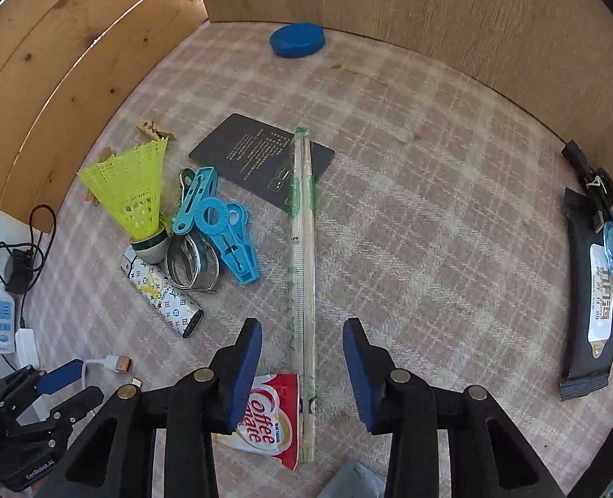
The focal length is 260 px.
### Please verify whether the lens is less than 3 in from the wrapped chopsticks near <303, 268>.
no

### As seen in the photo, which lies farther from the camera: point <326, 209> or the creamer sachet near <271, 419>?
point <326, 209>

### Distance of point <312, 373> from the lens?
5.5 in

### Say whether point <197, 306> is located less than 3.1 in from the camera that shot this.
no

### Is point <448, 334> or point <102, 376> the nearer one?
point <448, 334>

### From this vantage point, how far off is point <146, 379>?
6.3 in

